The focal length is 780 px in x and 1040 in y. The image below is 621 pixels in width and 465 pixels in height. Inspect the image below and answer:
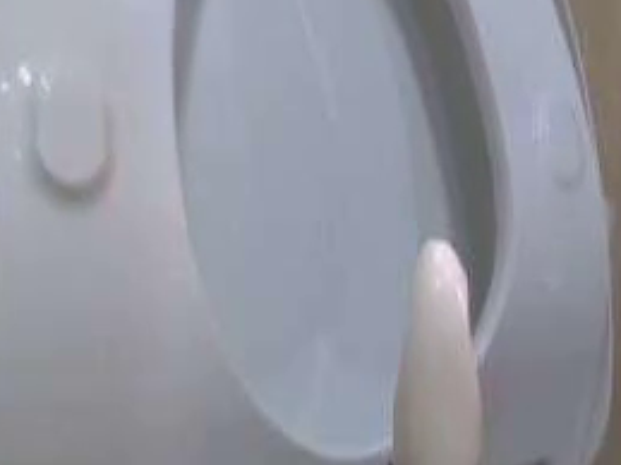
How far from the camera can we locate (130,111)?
0.345 metres

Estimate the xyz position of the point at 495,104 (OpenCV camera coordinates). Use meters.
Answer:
(0.100, -0.052, 0.415)

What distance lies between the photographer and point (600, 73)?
2.776 ft

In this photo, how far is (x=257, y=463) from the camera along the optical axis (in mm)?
353

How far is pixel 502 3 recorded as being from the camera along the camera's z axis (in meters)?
0.428

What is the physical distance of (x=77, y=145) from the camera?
0.333m

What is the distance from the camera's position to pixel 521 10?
0.431 m

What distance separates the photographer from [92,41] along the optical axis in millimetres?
343

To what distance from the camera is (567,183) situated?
16.51 inches

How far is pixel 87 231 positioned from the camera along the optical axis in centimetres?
33.2

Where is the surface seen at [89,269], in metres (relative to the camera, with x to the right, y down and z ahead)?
(-0.089, 0.012, 0.329)
